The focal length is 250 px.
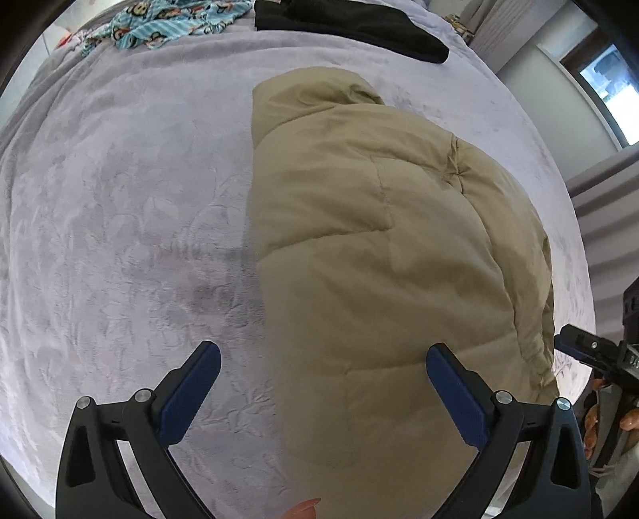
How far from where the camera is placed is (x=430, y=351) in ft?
0.358

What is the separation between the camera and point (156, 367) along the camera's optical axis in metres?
0.166

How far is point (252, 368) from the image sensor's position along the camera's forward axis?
187 mm

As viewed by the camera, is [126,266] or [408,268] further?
[126,266]

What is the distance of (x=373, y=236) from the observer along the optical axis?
0.127 m

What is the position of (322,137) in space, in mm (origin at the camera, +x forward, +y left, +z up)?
(142, -1, 87)

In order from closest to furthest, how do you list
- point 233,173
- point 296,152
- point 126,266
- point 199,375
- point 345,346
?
point 199,375 < point 345,346 < point 296,152 < point 126,266 < point 233,173

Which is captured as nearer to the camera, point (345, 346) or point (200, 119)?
point (345, 346)

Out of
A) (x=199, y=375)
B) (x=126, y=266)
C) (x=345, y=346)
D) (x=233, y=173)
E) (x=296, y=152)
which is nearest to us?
(x=199, y=375)

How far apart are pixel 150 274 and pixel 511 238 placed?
0.974 feet

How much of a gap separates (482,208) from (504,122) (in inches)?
22.01

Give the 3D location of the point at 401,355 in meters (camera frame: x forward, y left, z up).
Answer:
(0.117, -0.042, -0.043)

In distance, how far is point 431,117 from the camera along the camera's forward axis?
0.319 metres

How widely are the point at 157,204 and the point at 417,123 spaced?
0.245 metres

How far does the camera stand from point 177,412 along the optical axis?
0.211 ft

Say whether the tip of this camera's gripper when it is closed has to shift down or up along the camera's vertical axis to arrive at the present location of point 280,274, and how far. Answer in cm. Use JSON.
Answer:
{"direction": "up", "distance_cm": 3.4}

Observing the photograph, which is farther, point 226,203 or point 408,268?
point 226,203

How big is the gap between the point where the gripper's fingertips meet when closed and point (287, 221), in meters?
0.066

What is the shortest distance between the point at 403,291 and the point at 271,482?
0.649 ft

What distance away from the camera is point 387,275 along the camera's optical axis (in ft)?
0.403

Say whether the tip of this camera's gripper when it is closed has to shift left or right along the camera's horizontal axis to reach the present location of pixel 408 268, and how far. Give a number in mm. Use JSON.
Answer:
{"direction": "right", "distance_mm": 46}

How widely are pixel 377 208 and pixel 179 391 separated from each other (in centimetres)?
12.6

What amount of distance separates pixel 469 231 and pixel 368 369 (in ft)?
0.337

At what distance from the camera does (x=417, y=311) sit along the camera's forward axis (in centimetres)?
12.1

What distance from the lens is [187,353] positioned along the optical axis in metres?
0.177

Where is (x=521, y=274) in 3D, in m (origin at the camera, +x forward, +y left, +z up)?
(0.137, -0.147, -0.001)

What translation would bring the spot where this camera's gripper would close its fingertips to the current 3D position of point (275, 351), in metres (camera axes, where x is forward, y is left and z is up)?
(0.004, 0.026, -0.011)
